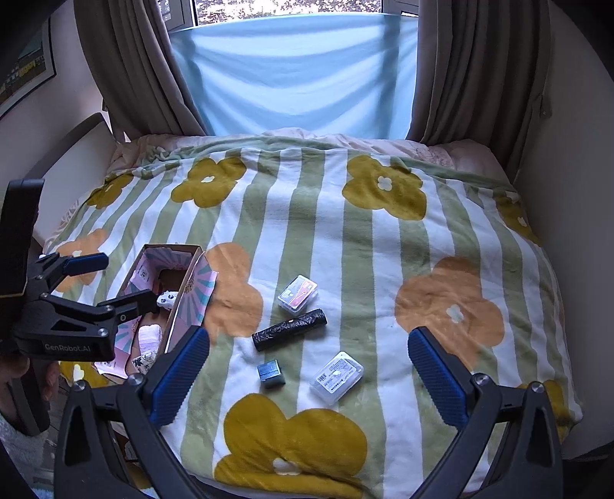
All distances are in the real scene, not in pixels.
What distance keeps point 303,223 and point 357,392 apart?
0.409 m

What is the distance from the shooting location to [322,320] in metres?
0.438

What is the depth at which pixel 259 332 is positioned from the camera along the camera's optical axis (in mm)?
434

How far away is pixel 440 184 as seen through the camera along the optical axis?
2.004 feet

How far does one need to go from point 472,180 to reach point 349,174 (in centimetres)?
46.9

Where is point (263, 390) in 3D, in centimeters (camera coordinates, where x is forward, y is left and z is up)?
(37.7, 7.9, -23.5)

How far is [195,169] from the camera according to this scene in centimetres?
75.6

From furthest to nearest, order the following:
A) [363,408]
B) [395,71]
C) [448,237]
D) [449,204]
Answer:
1. [395,71]
2. [449,204]
3. [448,237]
4. [363,408]

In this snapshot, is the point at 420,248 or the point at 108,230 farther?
the point at 108,230

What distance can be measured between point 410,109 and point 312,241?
2.732ft

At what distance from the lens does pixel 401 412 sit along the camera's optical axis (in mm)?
317

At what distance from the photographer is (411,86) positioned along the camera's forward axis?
0.770 meters

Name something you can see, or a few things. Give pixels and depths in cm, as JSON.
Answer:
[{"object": "box", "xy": [192, 292], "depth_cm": 42.3}, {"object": "black roll", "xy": [290, 329], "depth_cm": 43.1}, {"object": "pale blue sheet", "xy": [292, 69], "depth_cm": 78.6}, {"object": "striped blanket", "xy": [345, 238], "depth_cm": 55.6}]

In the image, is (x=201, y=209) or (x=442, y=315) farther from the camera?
(x=201, y=209)

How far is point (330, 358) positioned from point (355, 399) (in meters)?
0.094

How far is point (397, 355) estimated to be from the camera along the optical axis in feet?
1.313

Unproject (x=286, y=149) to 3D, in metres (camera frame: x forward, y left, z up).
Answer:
(0.722, 0.069, 0.377)

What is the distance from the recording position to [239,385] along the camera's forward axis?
0.382 m
